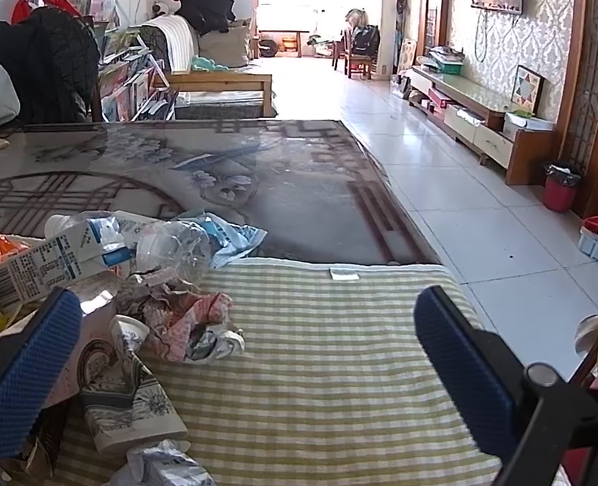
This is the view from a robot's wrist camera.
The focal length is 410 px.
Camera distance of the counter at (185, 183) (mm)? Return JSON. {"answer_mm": 504}
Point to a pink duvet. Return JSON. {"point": null}
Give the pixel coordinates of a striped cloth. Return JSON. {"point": [317, 395]}
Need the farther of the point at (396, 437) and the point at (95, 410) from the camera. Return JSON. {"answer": "point at (396, 437)"}
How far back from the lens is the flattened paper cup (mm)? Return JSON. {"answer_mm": 199}
